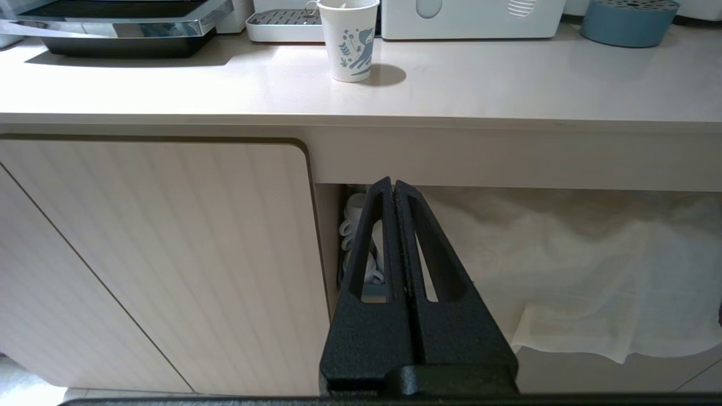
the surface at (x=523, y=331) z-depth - 73 centimetres
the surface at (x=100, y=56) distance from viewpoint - 55 centimetres
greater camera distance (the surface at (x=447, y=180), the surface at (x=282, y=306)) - the surface at (x=282, y=306)
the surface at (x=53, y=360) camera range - 91 centimetres
